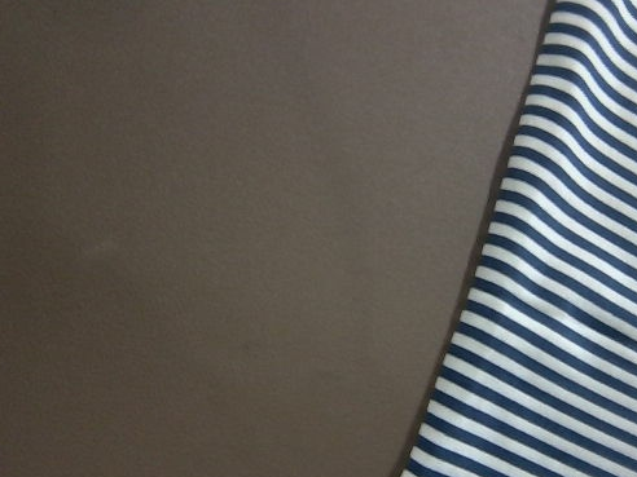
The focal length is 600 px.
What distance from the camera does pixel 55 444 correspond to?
147 millimetres

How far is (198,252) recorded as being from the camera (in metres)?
0.15

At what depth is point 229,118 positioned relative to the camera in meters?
0.16

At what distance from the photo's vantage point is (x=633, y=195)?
18.8cm

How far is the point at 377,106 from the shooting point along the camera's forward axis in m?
0.16

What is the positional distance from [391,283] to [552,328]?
54 millimetres

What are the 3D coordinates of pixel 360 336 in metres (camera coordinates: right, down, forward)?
(0.011, 0.026, 0.159)

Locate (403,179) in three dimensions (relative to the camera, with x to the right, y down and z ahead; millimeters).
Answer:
(23, -16, 163)

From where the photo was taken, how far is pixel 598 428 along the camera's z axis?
17.7 cm

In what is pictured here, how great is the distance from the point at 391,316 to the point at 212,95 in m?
0.07

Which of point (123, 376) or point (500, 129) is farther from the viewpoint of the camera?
point (500, 129)

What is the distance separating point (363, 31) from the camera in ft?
0.54

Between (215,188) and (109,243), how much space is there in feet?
0.10

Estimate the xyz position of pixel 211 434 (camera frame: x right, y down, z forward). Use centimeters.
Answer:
(-2.7, 5.0, 15.2)

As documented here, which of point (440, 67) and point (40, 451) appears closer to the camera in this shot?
point (40, 451)

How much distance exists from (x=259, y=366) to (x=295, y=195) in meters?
0.04

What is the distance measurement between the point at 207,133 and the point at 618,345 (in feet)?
0.45

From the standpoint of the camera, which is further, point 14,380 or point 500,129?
point 500,129

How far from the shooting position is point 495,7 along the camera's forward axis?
17.2 centimetres

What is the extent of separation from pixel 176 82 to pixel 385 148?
57mm

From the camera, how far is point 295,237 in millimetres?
158
